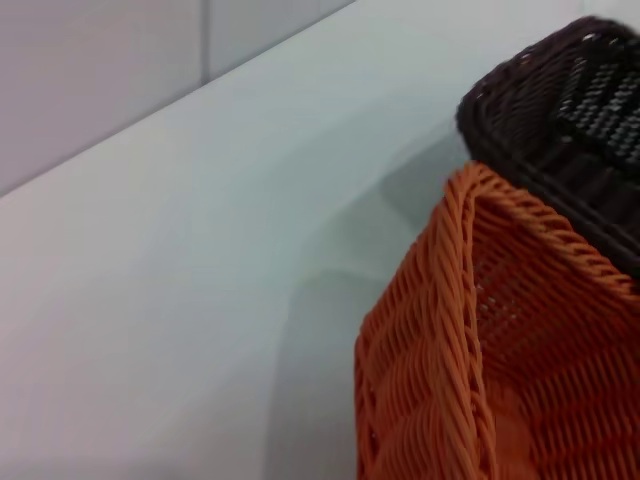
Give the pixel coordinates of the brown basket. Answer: 560,139
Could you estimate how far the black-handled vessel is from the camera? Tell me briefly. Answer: No black-handled vessel in view, so I can't say.
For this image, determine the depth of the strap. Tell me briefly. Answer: I can't see the strap here.
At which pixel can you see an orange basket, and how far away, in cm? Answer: 499,380, 39.9 cm
